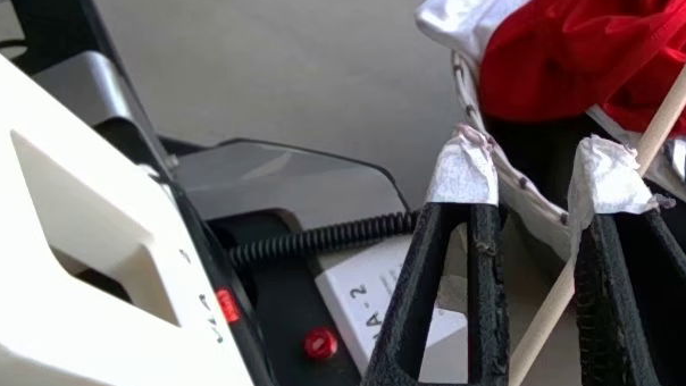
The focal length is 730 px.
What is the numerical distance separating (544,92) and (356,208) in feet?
0.64

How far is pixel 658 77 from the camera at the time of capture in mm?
505

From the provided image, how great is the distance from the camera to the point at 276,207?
0.68 metres

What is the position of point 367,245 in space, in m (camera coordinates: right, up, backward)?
(0.024, -0.045, -0.649)

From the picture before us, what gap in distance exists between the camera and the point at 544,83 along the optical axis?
0.59 meters

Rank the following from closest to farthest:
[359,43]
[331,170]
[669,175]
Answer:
[669,175], [331,170], [359,43]

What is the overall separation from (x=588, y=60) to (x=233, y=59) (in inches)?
24.62

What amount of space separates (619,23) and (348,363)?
0.35 metres

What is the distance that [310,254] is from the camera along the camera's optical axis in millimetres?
658

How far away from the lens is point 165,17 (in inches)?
43.09

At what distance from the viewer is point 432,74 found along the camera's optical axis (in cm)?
98.6

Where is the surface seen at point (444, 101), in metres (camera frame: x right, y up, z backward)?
(0.136, 0.121, -0.972)

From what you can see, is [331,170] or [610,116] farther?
[331,170]

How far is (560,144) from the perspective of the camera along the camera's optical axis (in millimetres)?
593

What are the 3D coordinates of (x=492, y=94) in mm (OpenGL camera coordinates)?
(128, 84, -618)

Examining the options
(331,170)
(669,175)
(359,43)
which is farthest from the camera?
(359,43)

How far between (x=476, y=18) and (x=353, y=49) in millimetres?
422

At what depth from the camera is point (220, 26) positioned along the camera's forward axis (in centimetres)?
107.2

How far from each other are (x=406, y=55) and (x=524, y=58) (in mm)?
427

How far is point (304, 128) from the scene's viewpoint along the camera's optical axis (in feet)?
3.25

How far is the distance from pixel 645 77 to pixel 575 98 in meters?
0.08

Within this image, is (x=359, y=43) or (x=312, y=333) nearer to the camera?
(x=312, y=333)
